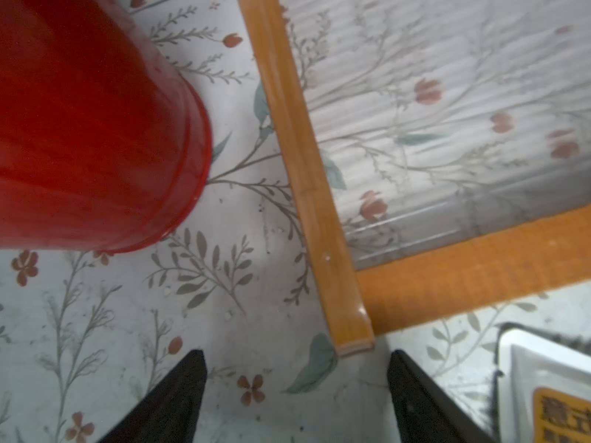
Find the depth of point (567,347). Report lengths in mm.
I'd estimate 92mm.

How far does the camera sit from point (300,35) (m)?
About 0.12m from the camera.

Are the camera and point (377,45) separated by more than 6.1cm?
Yes.

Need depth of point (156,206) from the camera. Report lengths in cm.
It's roughly 10cm from the lens.

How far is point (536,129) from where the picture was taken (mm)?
That's 102mm.

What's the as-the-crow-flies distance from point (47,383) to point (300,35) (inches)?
Best guess: 8in.

